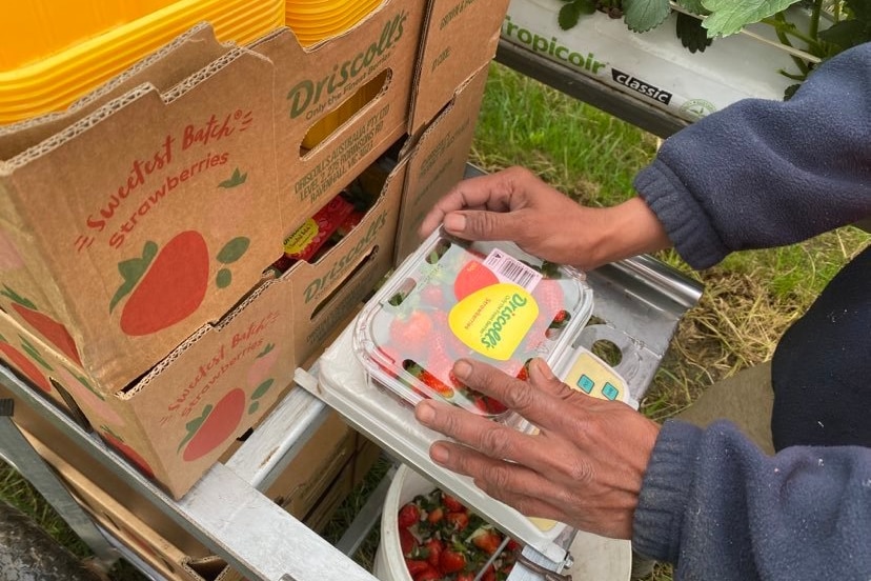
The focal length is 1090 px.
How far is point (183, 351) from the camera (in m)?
0.63
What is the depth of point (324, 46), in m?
0.64
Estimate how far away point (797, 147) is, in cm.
73.5
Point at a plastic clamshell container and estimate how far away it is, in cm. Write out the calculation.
Location: (467, 319)
Edge pixels: (356, 346), (589, 287)
Span in pixels = sqrt((589 - 356)**2 + (346 - 287)**2) = 240 px
Real span ~ 17.0 cm
Depth = focal length * real span / span in pixels = 1090 * 17.0 / 240 = 77.2 cm
